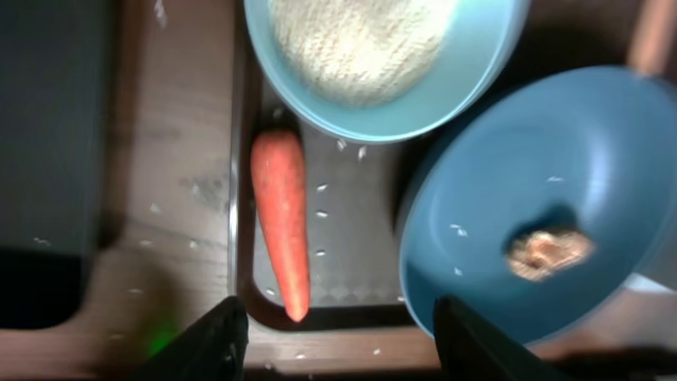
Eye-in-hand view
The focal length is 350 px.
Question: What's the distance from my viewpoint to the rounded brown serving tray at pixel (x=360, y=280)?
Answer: 25.2 cm.

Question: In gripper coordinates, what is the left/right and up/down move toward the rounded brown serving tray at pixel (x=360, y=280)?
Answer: Right by 1.4 cm, down by 9.8 cm.

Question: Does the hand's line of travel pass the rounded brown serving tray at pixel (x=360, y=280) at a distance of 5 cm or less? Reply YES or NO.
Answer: NO.

